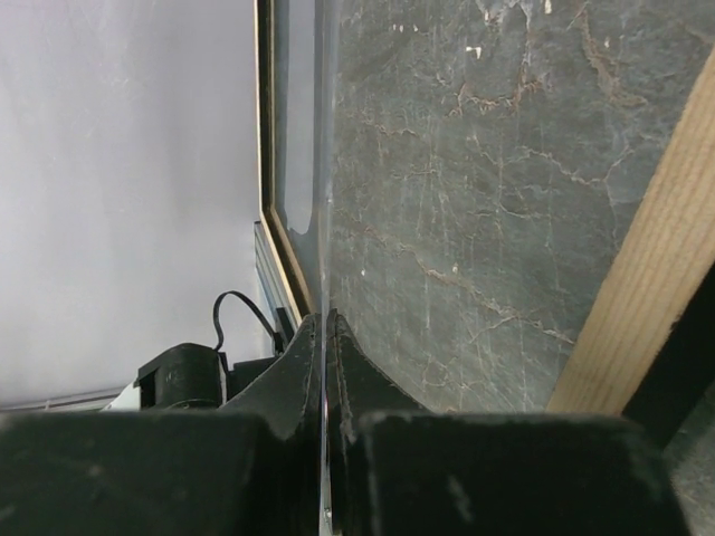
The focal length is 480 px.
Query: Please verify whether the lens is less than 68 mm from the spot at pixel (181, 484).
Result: yes
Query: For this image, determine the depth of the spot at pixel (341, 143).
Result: approximately 293 mm
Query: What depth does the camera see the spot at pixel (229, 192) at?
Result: approximately 697 mm
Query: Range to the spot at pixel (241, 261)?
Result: approximately 760 mm
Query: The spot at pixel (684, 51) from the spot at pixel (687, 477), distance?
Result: approximately 85 mm
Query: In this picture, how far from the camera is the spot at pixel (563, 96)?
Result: approximately 123 mm
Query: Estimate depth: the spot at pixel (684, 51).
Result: approximately 94 mm
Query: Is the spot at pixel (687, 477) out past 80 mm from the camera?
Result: yes
